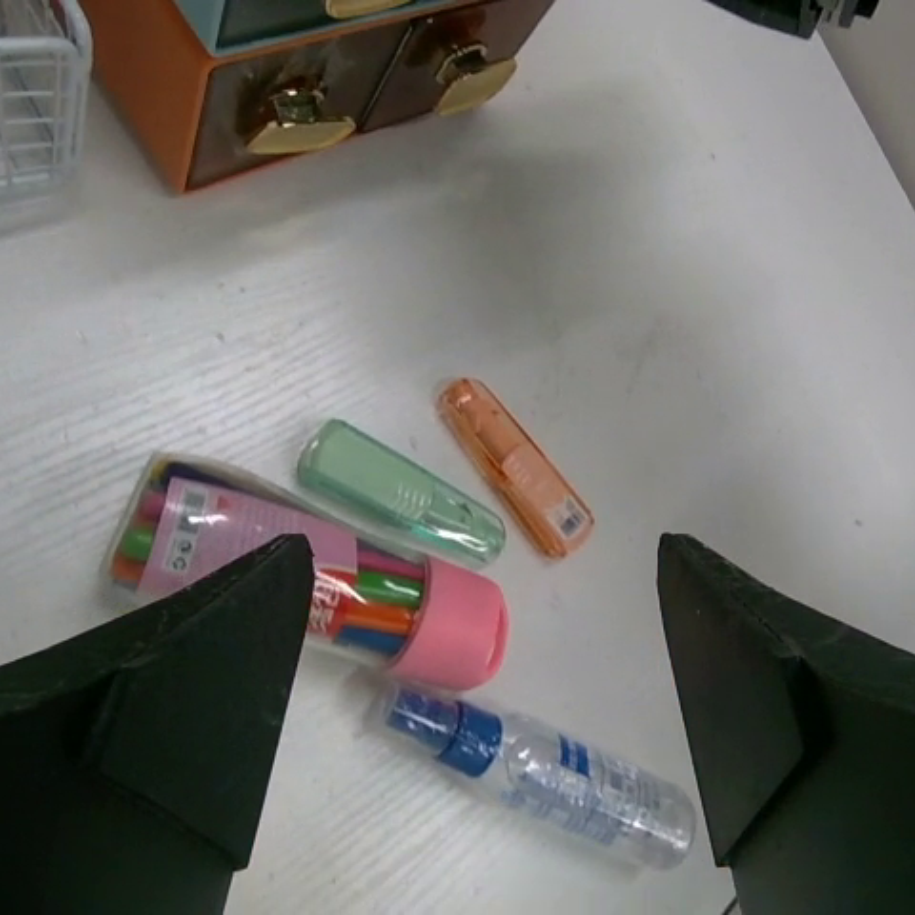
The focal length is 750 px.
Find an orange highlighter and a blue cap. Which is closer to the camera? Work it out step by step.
Orange highlighter: at (551, 513), depth ≈ 30.8 cm
Blue cap: at (458, 732), depth ≈ 25.7 cm
Depths: 25.7 < 30.8
Closer to the camera: blue cap
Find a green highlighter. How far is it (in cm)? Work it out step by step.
Pixel: (353, 471)
Endpoints: (307, 446), (497, 556)
Size in the image = √((497 − 307)² + (556 − 446)²) = 220 px
Real size ≈ 8.5 cm
Depth = focal length × real size / size in the image = 750 × 8.5 / 220 = 29.0 cm
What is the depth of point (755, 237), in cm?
43.7
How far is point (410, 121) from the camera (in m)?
0.337
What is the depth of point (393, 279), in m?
0.314
